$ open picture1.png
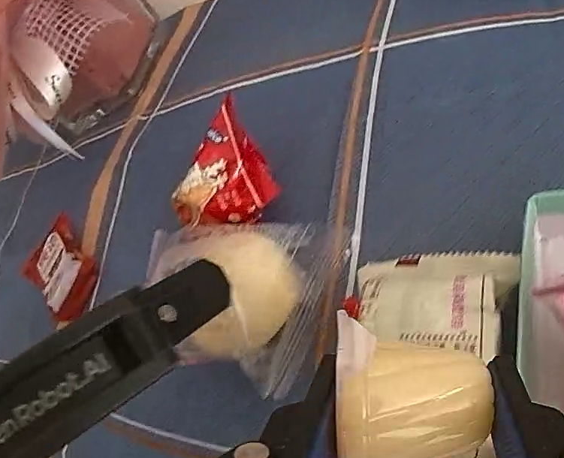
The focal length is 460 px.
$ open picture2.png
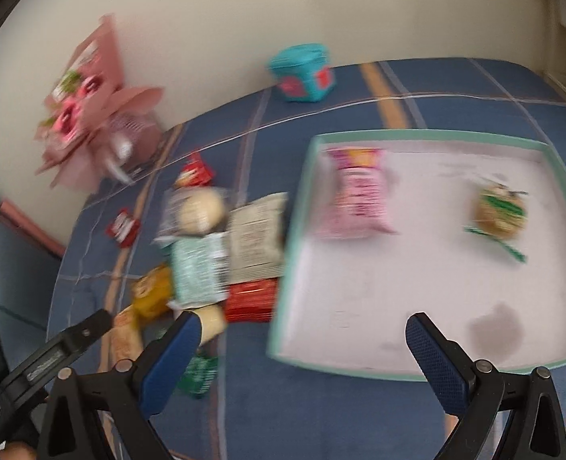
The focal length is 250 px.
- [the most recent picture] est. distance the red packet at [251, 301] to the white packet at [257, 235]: 6.0 centimetres
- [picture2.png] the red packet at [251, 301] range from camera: 21.2 centimetres
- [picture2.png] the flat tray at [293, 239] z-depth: 20.6 centimetres
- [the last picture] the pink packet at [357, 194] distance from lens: 19.1 centimetres
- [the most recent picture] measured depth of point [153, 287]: 22.4 centimetres
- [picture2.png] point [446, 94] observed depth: 26.7 centimetres
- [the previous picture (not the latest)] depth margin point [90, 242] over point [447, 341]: 19.9 centimetres
